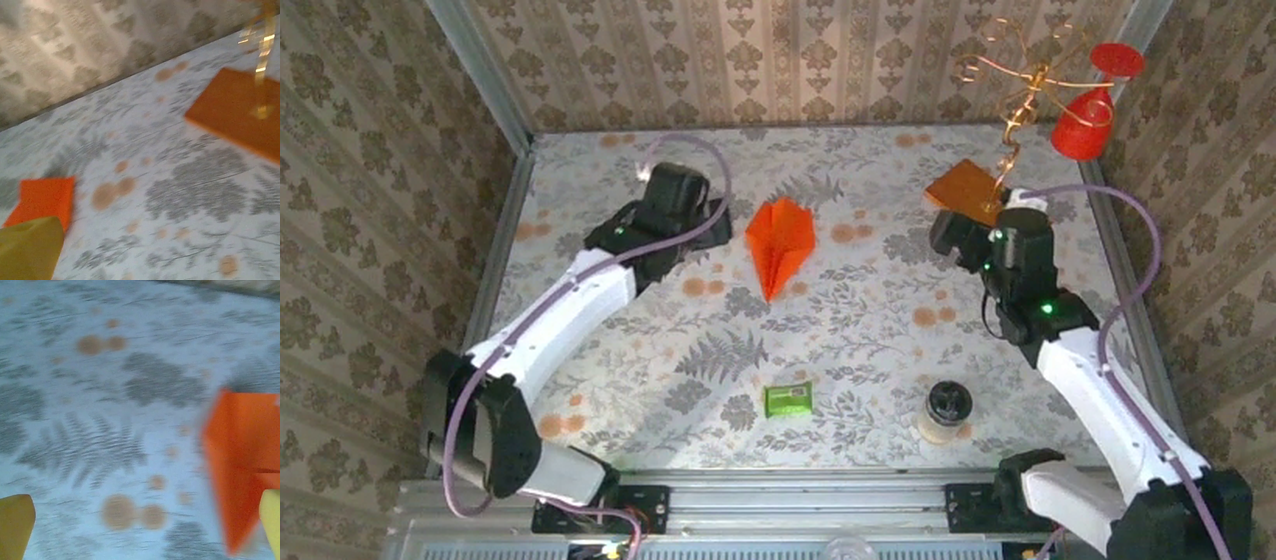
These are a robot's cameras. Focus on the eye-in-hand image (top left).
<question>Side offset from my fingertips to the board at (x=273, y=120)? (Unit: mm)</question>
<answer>140 millimeters to the right</answer>
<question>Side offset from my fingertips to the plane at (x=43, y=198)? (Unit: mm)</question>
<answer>217 millimeters to the left</answer>
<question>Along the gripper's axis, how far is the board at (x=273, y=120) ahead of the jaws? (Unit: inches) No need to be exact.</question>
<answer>Around 9 inches</answer>
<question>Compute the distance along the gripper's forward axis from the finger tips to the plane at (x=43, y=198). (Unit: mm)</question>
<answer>Around 234 millimeters</answer>
